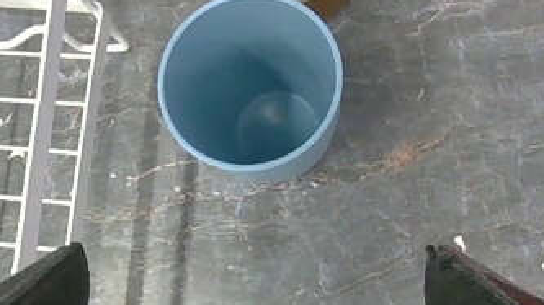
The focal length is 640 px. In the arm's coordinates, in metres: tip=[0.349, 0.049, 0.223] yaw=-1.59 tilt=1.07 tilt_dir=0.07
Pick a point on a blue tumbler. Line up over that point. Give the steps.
Blue tumbler: pixel (252, 79)
Where the gripper would land: (314, 289)
Gap right in the image ≈ -0.030 m
Gap up in the image ≈ 0.112 m
Image right, in the arm's axes = (cos(yaw), sin(yaw)) = (cos(-1.59), sin(-1.59)) = (-0.019, -1.000)
Image up, in the arm's axes = (-sin(yaw), cos(yaw)) = (1.000, -0.019)
Move = gap right · image right + gap up · image up = -0.030 · (-0.019, -1.000) + 0.112 · (1.000, -0.019) = (0.113, 0.028) m
Goal = tip + move = (0.349, 0.049) + (0.113, 0.028) = (0.462, 0.077) m
Distance to move = √(0.113² + 0.028²) = 0.116 m
Lined up to begin with (within 0.02 m)? 0.116 ≥ 0.02, so no
